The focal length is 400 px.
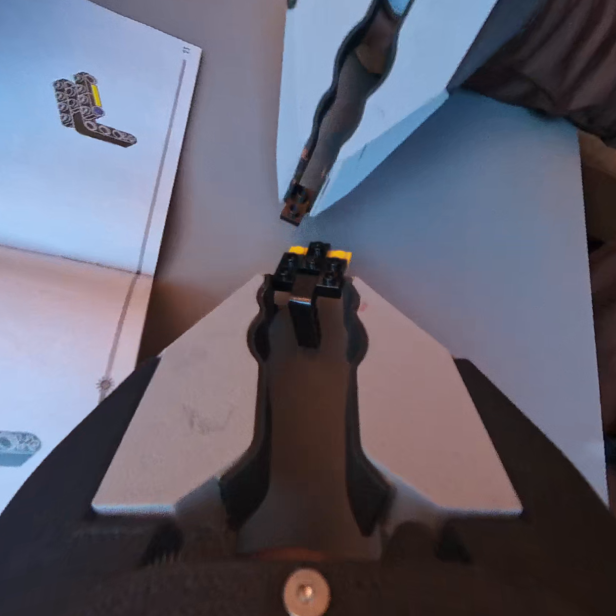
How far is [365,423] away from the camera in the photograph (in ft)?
0.25

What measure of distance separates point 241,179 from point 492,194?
16.3 centimetres

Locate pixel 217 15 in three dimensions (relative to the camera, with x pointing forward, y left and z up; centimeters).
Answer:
(20.4, 4.6, 14.6)

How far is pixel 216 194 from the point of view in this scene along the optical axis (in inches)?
6.67

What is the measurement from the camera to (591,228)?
37.5 centimetres

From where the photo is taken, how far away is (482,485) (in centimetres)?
6.6

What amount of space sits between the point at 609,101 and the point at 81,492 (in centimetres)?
39.7

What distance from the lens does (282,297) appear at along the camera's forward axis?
164 mm

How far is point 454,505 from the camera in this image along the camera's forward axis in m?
0.06

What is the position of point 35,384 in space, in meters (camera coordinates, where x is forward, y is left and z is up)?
(0.095, 0.065, -0.018)

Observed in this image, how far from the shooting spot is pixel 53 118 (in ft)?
0.49

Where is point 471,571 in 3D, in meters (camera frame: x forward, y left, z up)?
(0.052, -0.022, -0.035)

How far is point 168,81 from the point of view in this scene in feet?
0.58

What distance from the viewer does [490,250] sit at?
0.23 meters
